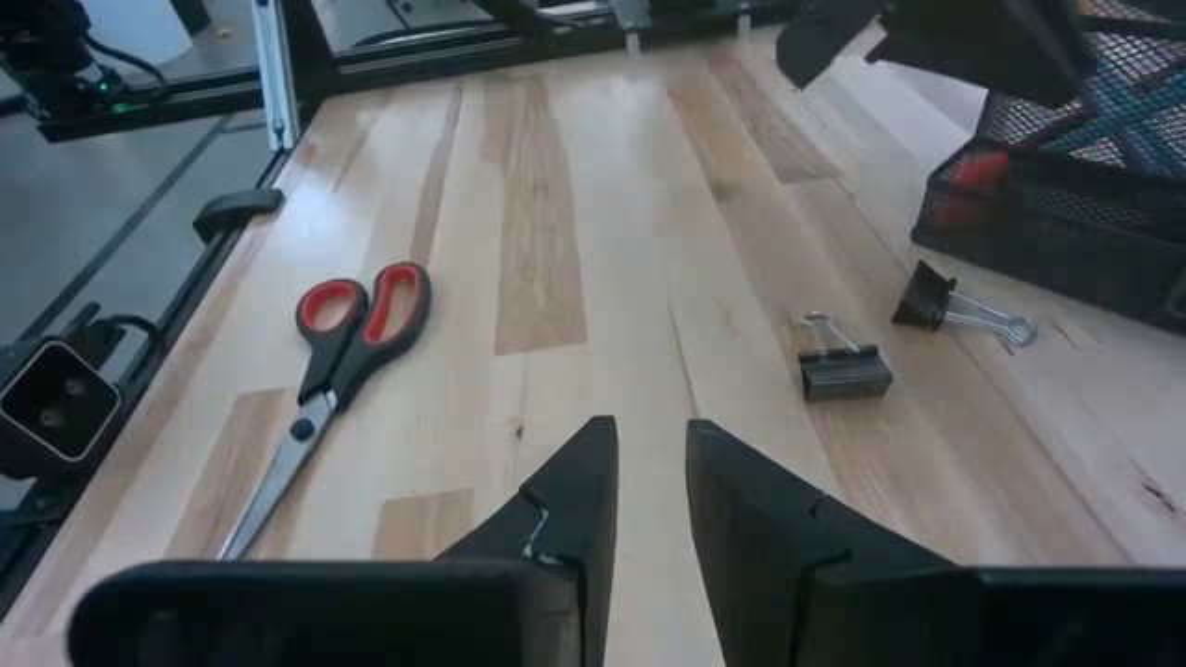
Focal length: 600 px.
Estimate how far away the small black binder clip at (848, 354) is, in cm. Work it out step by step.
Actual size ≈ 3.2 cm
Edge pixels: (799, 358), (876, 352)
Apparent size = √((876 − 799)² + (358 − 352)²) = 77 px
Distance from the camera = focal length × actual size / apparent size = 600 × 3.2 / 77 = 24.9 cm
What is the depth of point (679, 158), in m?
0.415
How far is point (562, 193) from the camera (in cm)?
39.9
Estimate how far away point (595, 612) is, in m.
0.070
